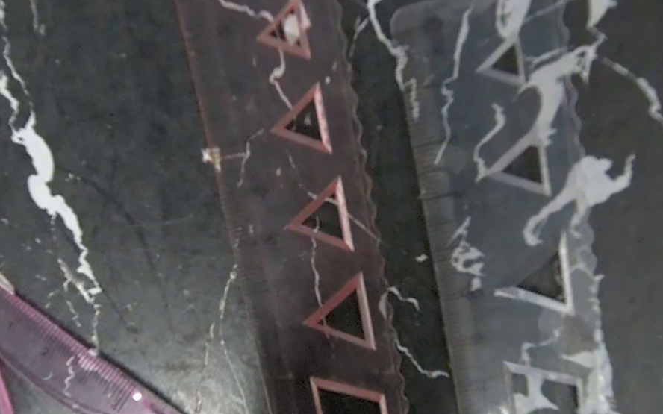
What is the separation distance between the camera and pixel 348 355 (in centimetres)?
10.9

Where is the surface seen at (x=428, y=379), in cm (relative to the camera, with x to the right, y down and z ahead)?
(2.1, 3.6, 10.9)

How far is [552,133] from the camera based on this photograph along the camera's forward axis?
0.332ft

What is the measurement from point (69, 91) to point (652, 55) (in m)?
0.115

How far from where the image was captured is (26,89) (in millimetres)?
107

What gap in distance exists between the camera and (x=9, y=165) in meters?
0.109

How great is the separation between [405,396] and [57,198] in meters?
0.087

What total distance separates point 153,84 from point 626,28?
0.092m

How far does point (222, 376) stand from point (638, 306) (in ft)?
0.296

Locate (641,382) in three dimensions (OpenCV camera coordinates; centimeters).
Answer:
(6.6, 3.5, 10.6)

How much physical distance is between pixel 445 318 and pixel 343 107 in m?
0.046

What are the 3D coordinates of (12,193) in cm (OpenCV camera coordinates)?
(-7.1, -0.2, 11.0)

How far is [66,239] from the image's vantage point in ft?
0.362

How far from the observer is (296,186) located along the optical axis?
10.6 cm

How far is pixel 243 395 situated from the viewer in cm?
11.2

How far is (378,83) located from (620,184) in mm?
51

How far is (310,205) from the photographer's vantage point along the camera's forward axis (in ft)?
0.346

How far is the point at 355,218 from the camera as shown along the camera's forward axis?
0.346 feet
